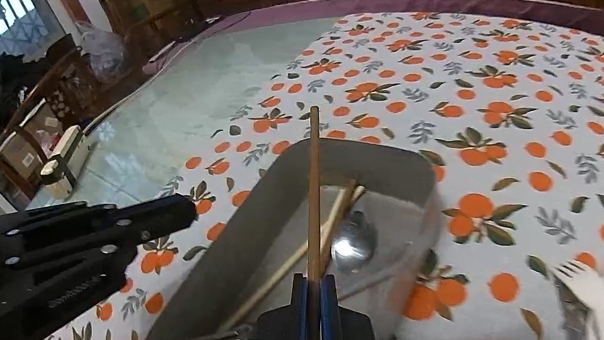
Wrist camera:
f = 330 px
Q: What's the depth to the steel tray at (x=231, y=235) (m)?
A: 0.224 meters.
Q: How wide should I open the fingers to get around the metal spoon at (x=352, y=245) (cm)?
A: 3.0 centimeters.
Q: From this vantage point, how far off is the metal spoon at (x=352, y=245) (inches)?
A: 8.7 inches.
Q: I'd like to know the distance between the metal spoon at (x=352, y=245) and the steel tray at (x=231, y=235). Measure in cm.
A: 8.5 centimeters.
